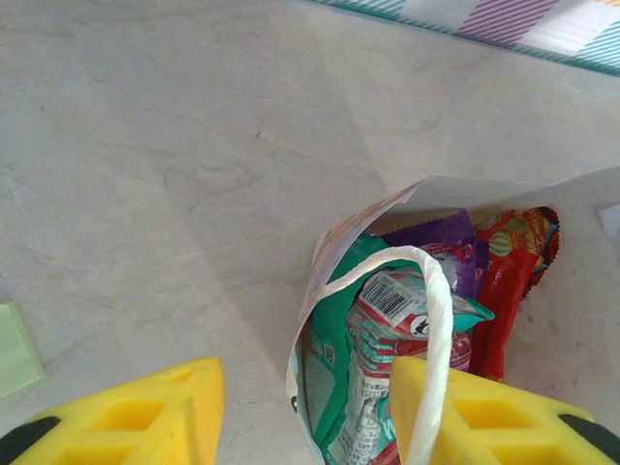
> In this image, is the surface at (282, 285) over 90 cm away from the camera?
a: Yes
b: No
b
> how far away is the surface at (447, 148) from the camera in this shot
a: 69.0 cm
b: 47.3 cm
b
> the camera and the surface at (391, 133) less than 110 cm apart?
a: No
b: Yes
b
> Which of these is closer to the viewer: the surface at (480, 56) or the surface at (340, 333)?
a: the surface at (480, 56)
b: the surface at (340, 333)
b
